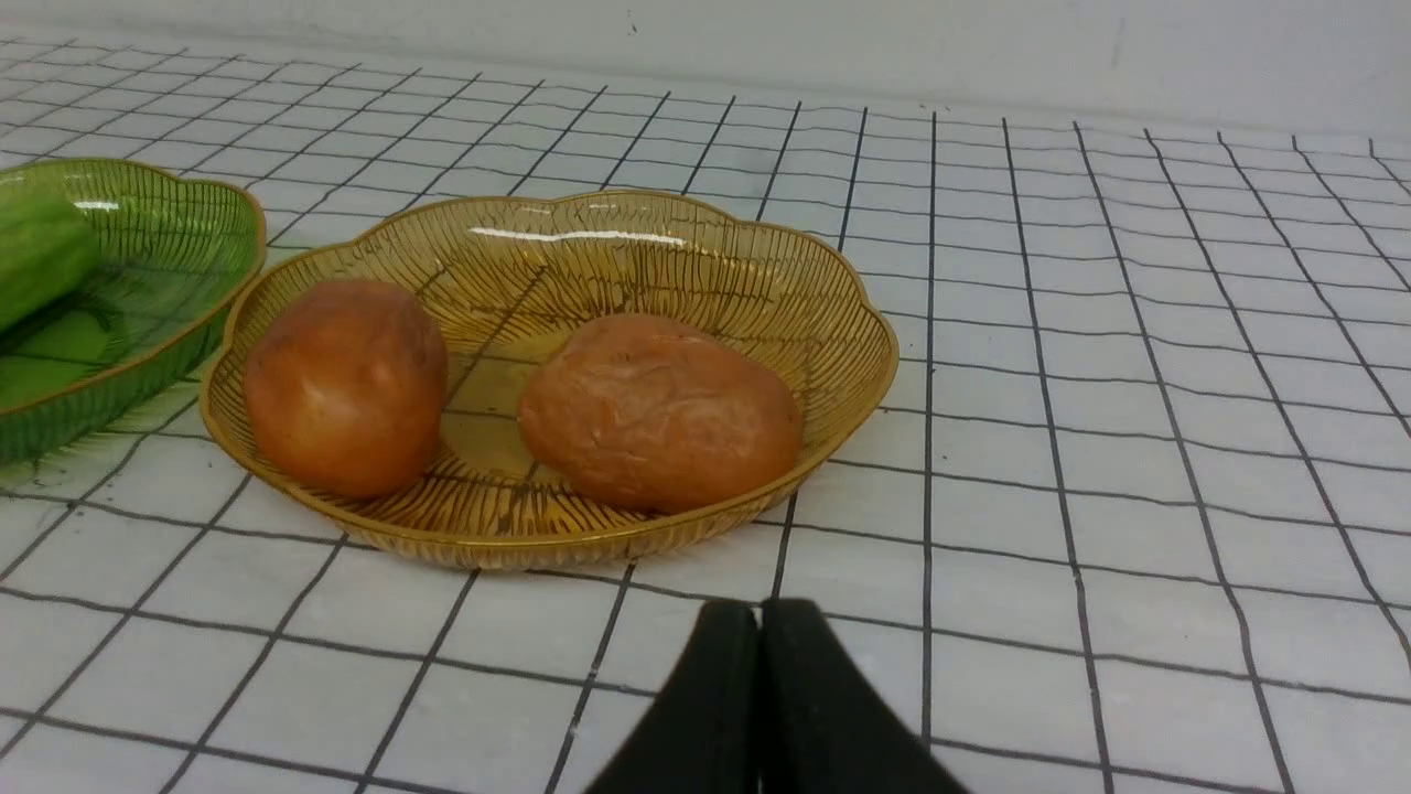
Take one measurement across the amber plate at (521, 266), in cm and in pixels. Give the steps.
Actual span: about 24.0 cm
Opposite edges: (200, 397), (897, 363)
Apparent span = sqrt((897 - 200)^2 + (397 - 363)^2) = 698 px
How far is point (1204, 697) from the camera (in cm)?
29.3
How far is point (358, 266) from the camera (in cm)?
43.5
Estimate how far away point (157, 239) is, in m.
0.485
